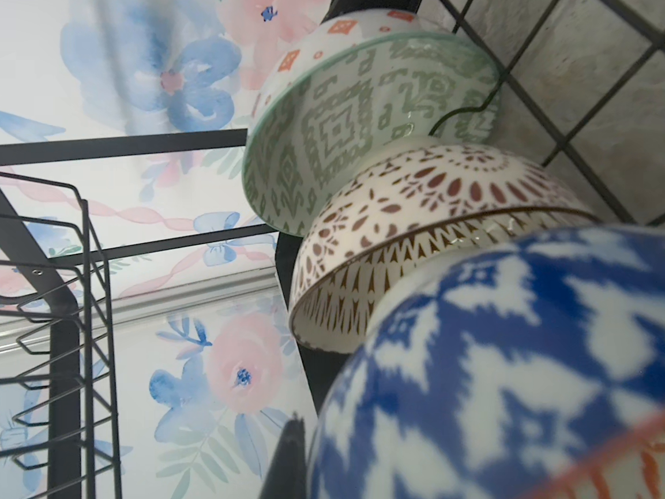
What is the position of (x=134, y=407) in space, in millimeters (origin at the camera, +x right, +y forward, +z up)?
(-288, 566, -213)

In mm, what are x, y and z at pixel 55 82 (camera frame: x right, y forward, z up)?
(-219, 291, 124)

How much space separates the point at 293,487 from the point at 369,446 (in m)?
0.021

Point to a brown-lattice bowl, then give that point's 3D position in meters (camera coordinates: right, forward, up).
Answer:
[424, 211], at (0.024, 0.105, 0.010)

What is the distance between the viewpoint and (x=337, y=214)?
0.408ft

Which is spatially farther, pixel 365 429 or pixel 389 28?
pixel 389 28

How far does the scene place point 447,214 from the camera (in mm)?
102

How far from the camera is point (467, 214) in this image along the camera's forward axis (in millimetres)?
101

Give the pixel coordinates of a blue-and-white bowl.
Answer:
(543,384)

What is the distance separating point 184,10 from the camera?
27.8 centimetres

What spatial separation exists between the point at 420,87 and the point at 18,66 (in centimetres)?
30.1

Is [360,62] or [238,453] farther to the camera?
[238,453]

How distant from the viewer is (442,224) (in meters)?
0.101

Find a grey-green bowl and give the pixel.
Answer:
(335, 127)

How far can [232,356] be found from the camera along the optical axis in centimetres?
63.4

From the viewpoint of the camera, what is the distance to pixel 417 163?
119 millimetres

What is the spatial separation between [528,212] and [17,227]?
0.804 feet

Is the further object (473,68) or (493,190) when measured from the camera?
(473,68)

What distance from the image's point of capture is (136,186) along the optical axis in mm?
414

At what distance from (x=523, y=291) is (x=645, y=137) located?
111 millimetres
